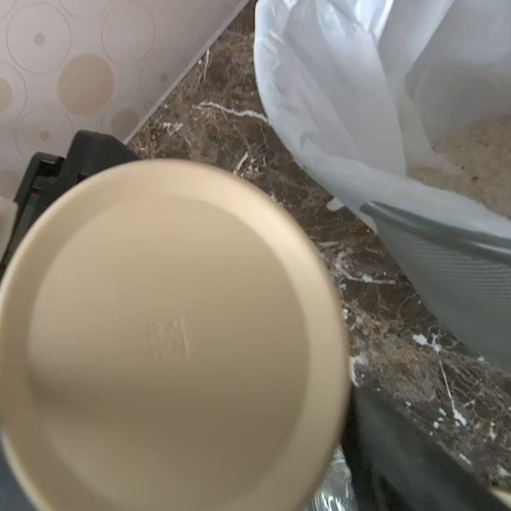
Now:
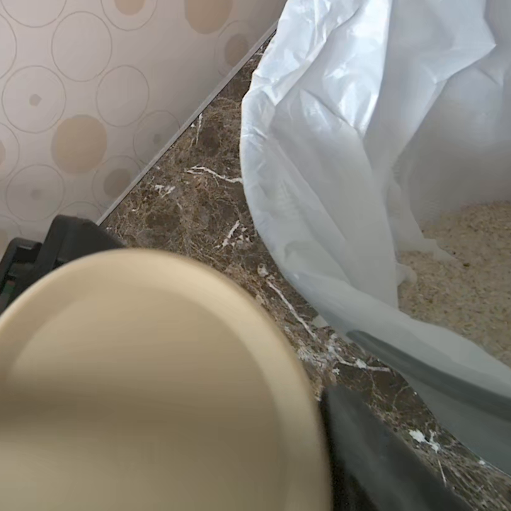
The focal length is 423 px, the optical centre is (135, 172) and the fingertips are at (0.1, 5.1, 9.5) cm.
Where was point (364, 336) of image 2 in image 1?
[378, 206]
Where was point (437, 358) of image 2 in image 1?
[446, 216]
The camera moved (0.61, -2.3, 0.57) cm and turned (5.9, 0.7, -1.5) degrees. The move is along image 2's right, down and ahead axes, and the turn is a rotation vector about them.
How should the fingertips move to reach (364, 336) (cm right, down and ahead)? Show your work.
Match in image 1: (378, 206)
Lens distortion: small, but non-square pixels can throw off triangulation
Estimated depth ≈ 14.6 cm
Right of the camera ≈ 7.9 cm
Down from the camera ≈ 5.3 cm
Offset = (right, down, depth) - fingertips = (7.9, 5.3, 14.6) - (0.1, 5.1, 9.5) = (7.8, 0.2, 5.1) cm
If I closed now, would that point be between the fingertips? no
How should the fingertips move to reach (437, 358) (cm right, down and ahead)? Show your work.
Match in image 1: (446, 216)
Lens distortion: small, but non-square pixels can throw off triangulation
Estimated depth ≈ 12.8 cm
Right of the camera ≈ 9.2 cm
Down from the camera ≈ 5.2 cm
Offset = (right, down, depth) - fingertips = (9.2, 5.2, 12.8) - (0.1, 5.1, 9.5) = (9.1, 0.1, 3.3) cm
If I closed now, would that point be between the fingertips? no
